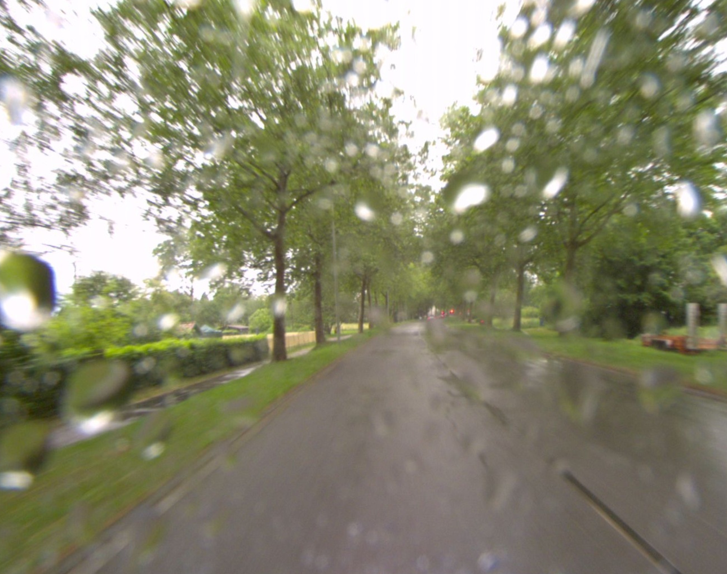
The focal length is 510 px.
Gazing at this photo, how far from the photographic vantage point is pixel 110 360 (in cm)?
2036

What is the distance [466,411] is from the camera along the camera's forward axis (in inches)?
337

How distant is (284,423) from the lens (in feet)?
27.8

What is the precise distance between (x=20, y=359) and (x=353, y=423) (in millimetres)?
10761

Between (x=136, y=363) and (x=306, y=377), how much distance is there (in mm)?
11422

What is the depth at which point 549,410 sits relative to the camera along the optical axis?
27.0 ft

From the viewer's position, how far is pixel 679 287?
33461mm

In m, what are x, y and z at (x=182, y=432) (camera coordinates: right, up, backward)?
(-2.71, -2.20, -7.70)

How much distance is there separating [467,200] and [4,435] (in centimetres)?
2357

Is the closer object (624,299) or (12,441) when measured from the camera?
(12,441)

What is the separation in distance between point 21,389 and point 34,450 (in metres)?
3.78

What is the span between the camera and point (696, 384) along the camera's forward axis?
9.23m

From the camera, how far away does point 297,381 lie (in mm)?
13147

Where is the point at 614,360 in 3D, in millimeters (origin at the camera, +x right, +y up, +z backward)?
(6668, -1969, -13199)

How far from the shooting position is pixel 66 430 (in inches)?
600

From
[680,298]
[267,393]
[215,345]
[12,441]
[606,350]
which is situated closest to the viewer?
[267,393]

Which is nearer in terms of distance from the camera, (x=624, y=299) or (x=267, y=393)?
(x=267, y=393)

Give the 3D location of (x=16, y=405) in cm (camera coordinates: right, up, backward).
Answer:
(-1021, -355, -1549)

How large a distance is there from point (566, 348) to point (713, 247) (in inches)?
1227

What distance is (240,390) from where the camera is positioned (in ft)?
39.8

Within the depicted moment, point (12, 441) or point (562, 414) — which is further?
point (12, 441)

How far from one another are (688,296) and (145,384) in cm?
3449

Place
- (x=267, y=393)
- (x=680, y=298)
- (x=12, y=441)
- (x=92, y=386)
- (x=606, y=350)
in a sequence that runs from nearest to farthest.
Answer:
1. (x=267, y=393)
2. (x=12, y=441)
3. (x=606, y=350)
4. (x=92, y=386)
5. (x=680, y=298)
